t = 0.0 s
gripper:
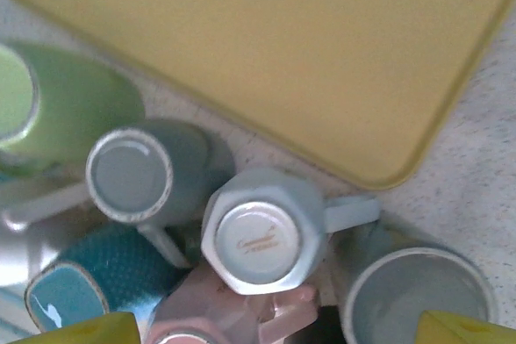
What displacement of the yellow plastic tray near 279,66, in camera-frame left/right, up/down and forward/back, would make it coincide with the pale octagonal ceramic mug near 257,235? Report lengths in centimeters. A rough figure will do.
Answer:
Left 1 centimeter; down 13 centimeters; back 9 centimeters.
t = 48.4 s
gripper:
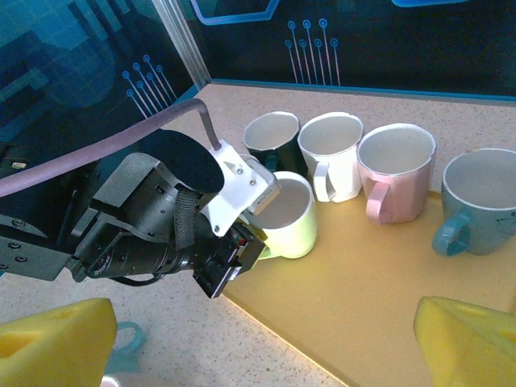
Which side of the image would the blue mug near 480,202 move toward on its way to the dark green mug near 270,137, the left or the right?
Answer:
Left.
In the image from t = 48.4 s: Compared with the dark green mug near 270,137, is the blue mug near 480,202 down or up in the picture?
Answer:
Down.
